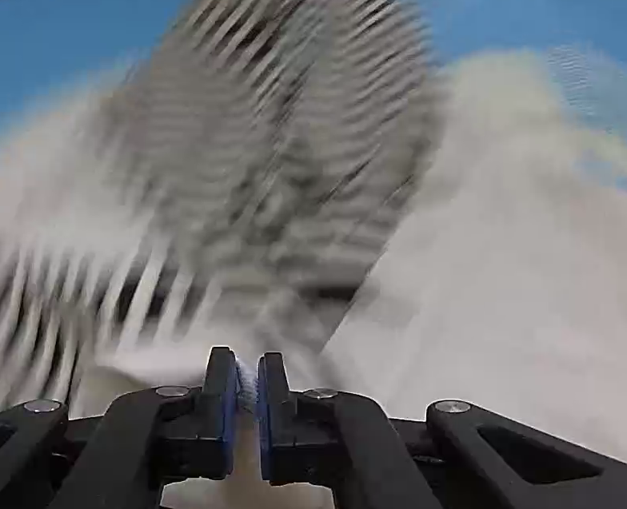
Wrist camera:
Measure the surface at (73, 179) to the hoodie at (533, 328), straight line. [centimeters] Answer in JSON.
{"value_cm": 28.6}

Measure the hood at (301, 72) to the surface at (441, 411), straight line. [centimeters] Answer in JSON.
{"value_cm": 32.5}

Measure the surface at (302, 113) to the surface at (274, 153), straight line. [centimeters] Answer in JSON.
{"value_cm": 3.7}

Measure the surface at (473, 105) to the surface at (258, 222), straight line. [centimeters] Answer in JSON.
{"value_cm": 17.4}

Guess how far the hoodie at (533, 328) is from the lens. [centimeters] Answer in JSON.
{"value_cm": 26.3}

What distance separates the hood at (301, 72) from the camera in centimeters? Answer in JSON.
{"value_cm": 38.2}

Work out how far the surface at (441, 411) is from the camera's viewpoint. [centimeters] Answer in JSON.
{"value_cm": 9.3}

